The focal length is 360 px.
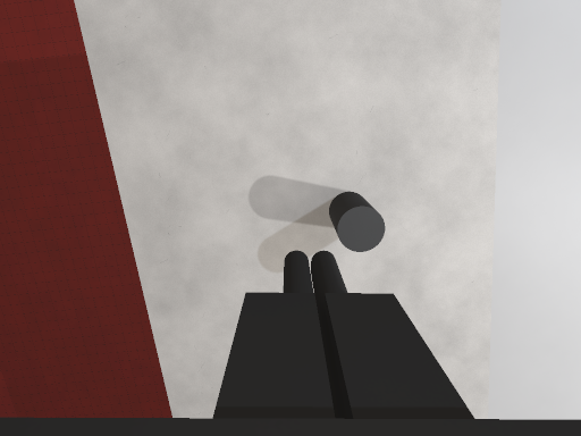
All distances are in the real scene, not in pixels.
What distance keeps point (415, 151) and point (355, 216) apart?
3.53 inches

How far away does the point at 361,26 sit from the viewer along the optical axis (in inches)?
10.47

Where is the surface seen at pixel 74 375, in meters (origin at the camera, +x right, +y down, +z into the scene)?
(-0.697, 0.507, 1.145)

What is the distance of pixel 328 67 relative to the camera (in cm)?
27.3

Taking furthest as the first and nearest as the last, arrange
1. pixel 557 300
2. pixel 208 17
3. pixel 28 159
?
pixel 28 159, pixel 557 300, pixel 208 17

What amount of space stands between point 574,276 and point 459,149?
0.528 ft

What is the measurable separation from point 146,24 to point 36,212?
97.4 centimetres

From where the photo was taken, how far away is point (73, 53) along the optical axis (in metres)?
0.91

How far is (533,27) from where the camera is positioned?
0.27 meters

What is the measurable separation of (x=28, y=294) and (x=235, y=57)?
3.785ft

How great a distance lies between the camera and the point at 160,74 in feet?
0.90

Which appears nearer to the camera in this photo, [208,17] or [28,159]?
[208,17]

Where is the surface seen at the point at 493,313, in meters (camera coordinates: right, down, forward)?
(0.186, 0.088, 0.326)

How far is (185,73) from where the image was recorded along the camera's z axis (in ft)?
0.90

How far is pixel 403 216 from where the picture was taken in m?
0.30

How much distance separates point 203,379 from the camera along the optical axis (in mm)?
343

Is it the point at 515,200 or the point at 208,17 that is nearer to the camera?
the point at 208,17

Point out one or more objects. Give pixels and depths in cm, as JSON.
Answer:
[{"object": "cylinder", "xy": [356, 221], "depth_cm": 24.5}]
